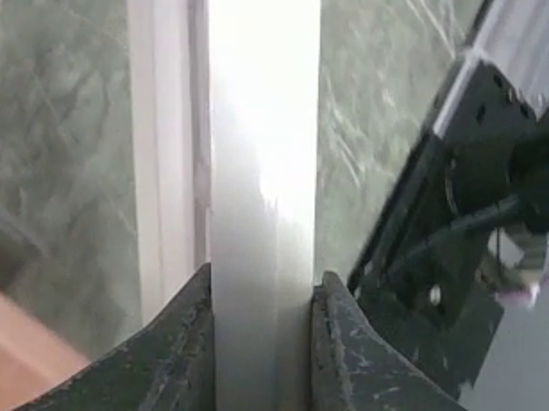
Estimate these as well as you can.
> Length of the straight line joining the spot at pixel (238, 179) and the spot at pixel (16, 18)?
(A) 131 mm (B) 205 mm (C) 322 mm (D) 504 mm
(C)
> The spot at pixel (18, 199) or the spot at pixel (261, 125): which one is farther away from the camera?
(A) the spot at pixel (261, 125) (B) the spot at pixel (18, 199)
(B)
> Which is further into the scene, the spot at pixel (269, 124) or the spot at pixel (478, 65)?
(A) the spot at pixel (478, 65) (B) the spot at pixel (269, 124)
(A)
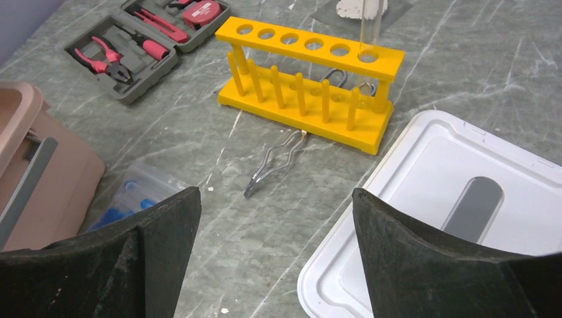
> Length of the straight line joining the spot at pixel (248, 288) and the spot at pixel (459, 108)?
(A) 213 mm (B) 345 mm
(B)
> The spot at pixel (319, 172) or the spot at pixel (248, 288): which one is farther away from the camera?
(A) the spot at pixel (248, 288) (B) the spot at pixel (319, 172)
(B)
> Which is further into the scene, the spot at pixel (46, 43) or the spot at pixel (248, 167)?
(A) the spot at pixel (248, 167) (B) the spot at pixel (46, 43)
(B)
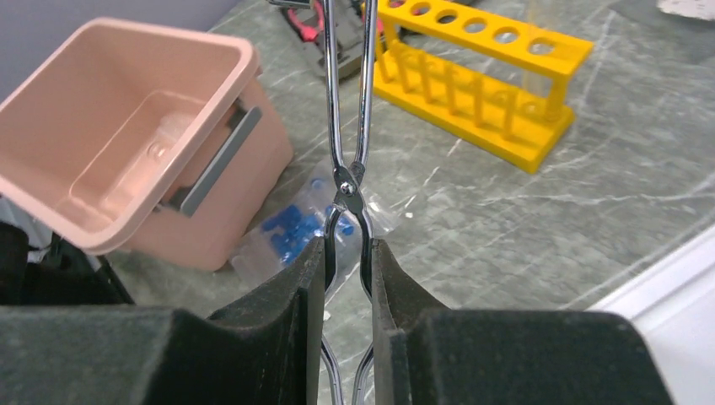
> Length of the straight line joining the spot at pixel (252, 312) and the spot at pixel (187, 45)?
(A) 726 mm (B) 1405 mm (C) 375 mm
(C)
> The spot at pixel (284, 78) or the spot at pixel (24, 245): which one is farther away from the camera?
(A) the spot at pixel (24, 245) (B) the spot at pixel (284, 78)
(B)
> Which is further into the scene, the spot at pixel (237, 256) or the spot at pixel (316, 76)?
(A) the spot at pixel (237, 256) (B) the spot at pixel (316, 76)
(B)
